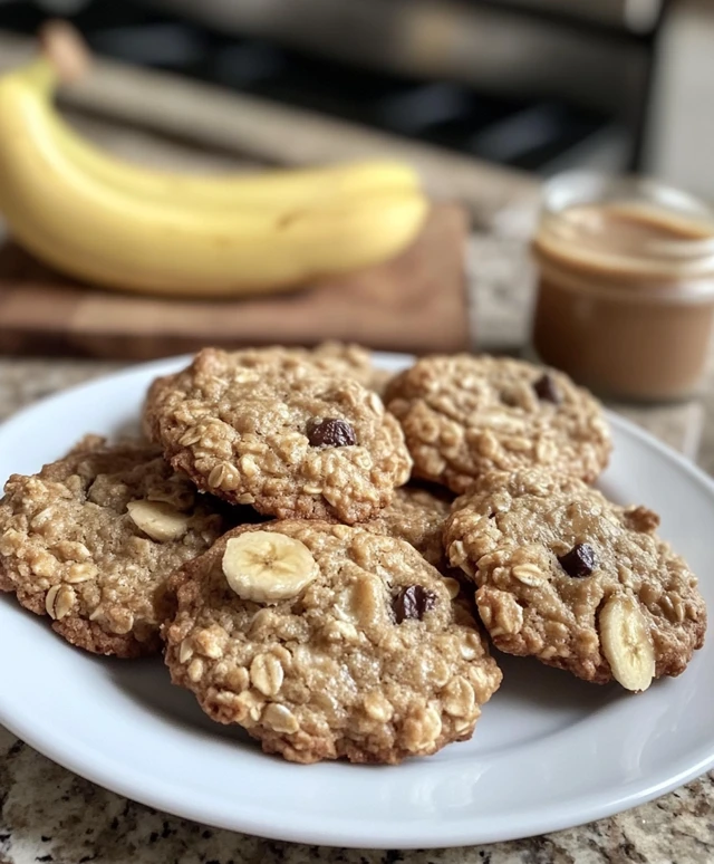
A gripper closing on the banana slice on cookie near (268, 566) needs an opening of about 2.3 cm.
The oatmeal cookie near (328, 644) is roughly 7.6 cm across.
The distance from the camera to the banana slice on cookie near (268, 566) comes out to 35.4 cm.
